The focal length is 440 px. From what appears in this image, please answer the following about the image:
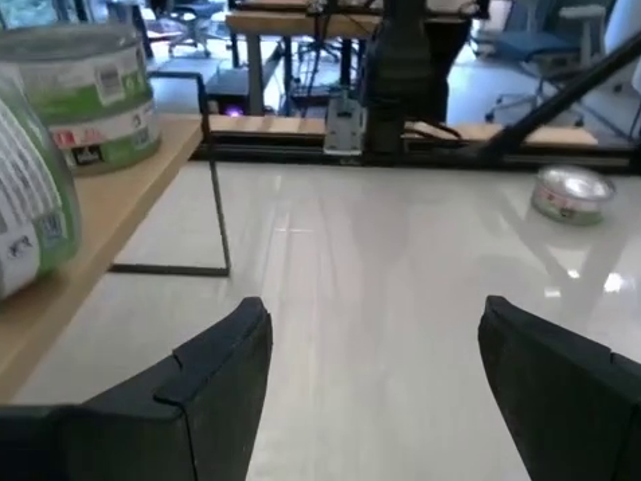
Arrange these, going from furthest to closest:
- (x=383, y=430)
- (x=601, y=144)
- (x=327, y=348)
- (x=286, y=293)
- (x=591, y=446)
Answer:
(x=601, y=144)
(x=286, y=293)
(x=327, y=348)
(x=383, y=430)
(x=591, y=446)

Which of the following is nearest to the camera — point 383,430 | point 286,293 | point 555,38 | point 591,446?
point 591,446

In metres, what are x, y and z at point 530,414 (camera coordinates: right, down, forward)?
(0.040, 0.033, 0.080)

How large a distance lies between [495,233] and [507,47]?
95.98 inches

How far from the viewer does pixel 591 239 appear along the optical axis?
18.75 inches

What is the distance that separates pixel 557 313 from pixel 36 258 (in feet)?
1.278

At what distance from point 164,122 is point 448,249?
11.88 inches

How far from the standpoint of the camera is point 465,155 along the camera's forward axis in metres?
0.616

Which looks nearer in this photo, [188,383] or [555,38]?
[188,383]

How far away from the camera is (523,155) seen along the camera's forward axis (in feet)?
2.065

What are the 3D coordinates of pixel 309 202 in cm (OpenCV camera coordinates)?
(-1.3, -4.7, 53.9)

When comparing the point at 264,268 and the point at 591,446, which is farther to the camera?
the point at 264,268

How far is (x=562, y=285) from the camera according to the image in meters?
0.412

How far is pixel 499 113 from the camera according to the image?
2.392 metres

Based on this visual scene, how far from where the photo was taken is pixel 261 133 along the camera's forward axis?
675 mm

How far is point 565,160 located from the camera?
0.624 m

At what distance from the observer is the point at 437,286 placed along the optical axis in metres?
0.409

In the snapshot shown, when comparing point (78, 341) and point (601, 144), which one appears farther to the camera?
point (601, 144)

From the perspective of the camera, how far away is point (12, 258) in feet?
0.465

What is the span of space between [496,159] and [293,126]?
0.317 m

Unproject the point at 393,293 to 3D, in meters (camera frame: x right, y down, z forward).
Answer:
(0.067, 0.049, 0.401)

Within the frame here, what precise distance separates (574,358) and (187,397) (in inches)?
2.40

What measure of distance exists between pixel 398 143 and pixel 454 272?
0.242 metres
